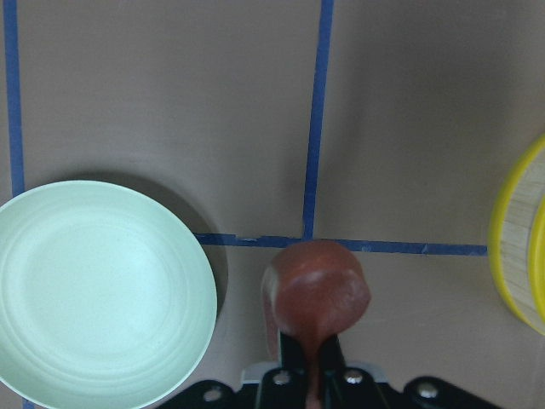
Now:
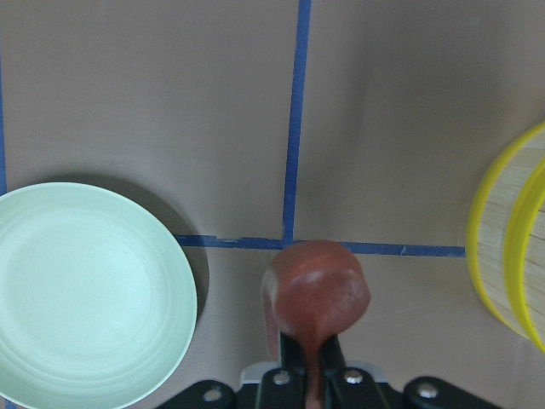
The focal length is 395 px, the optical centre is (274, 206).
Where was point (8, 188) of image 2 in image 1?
[26, 187]
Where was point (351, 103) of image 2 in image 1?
[373, 99]
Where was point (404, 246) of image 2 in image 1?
[425, 245]
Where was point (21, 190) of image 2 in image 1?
[39, 189]
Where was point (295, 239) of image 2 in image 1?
[314, 237]
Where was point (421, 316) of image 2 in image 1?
[442, 316]
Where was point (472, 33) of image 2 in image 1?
[497, 27]
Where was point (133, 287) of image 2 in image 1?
[151, 286]
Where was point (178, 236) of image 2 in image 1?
[198, 234]
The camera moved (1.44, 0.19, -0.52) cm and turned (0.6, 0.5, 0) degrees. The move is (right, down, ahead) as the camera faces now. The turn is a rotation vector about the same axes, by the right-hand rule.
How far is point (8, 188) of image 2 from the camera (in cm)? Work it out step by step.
In image 1: (26, 187)
Lens distortion: small
Corrected for the turn = (26, 187) rotated by (-0.6, -0.5, 0) degrees = (21, 191)
Disparity in x = 21 − 8 = 13 px
Pixels from centre = 21 − 274 = -253 px
Depth = (focal length × move right − pixels from centre × move ahead) / disparity = (395 × 1.44 − (-253) × (-0.52)) / 13 = (568.8 − 131.56) / 13 = 437.24 / 13 = 33.6 cm
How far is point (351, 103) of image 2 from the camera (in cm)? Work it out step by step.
In image 1: (373, 99)
Lens distortion: small
Corrected for the turn = (373, 99) rotated by (-0.6, -0.5, 0) degrees = (369, 104)
Disparity in x = 369 − 351 = 18 px
Pixels from centre = 369 − 274 = 95 px
Depth = (focal length × move right − pixels from centre × move ahead) / disparity = (395 × 1.44 − 95 × (-0.52)) / 18 = (568.8 − (-49.4)) / 18 = 618.2 / 18 = 34.3 cm
